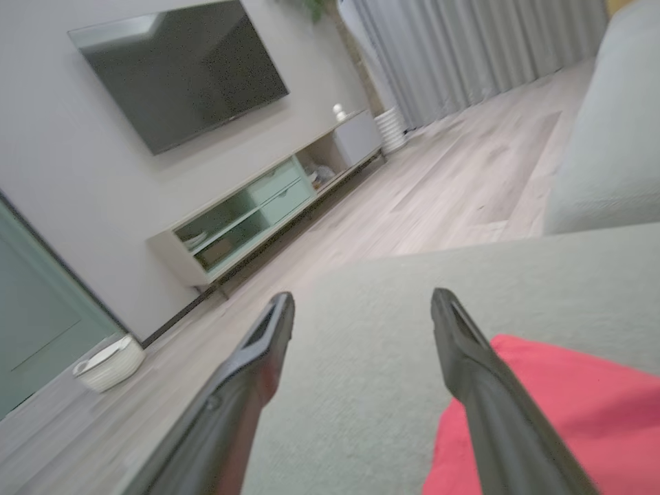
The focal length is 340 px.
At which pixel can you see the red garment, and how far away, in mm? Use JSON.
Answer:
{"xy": [604, 440], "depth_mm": 119}

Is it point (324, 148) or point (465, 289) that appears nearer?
point (465, 289)

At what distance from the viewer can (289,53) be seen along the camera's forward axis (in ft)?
9.613

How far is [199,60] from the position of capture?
232.4 centimetres

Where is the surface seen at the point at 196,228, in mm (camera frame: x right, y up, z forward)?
(-796, 110, 2123)

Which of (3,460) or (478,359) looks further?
(3,460)

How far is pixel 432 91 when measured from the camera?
358.9cm

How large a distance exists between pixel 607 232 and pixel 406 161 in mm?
2530

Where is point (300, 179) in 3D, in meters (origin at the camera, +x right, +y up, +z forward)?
(-0.202, 0.469, 2.412)

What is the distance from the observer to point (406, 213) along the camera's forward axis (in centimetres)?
171.3

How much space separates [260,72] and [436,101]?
193.3 cm

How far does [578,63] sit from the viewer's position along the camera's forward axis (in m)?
2.691

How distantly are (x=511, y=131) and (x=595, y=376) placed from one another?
2226 mm

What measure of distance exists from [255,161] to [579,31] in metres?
2.781

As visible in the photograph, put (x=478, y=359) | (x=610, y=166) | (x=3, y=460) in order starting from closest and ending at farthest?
(x=478, y=359), (x=610, y=166), (x=3, y=460)

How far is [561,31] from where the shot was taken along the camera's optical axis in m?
2.694

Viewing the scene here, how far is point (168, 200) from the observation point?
7.034 ft

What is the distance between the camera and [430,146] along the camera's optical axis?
2784 millimetres
